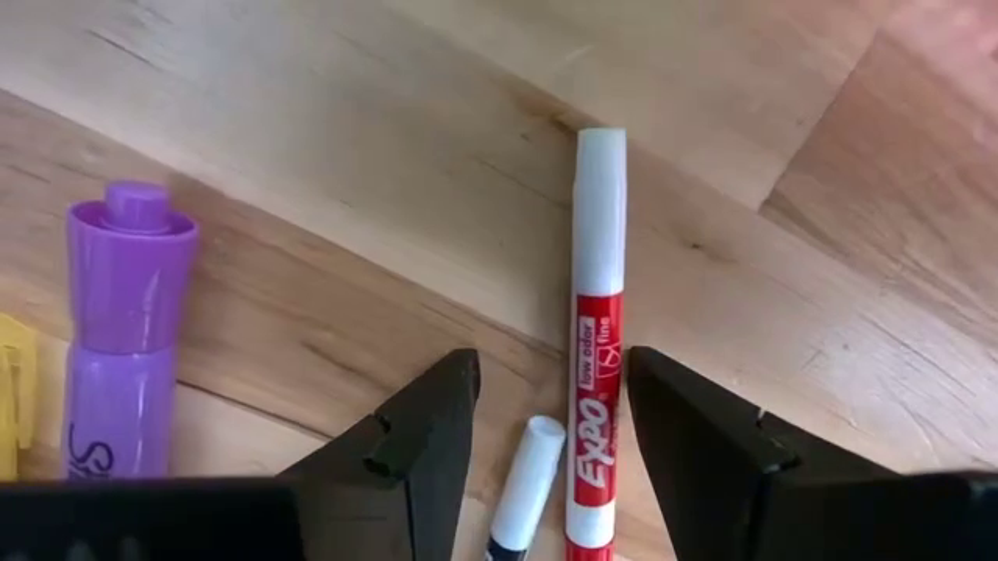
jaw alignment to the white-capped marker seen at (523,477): Left 8 millimeters and down 15 millimeters
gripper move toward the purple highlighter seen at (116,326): Left 73 millimeters, up 21 millimeters and back 23 millimeters
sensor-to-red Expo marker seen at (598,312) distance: 87 millimeters
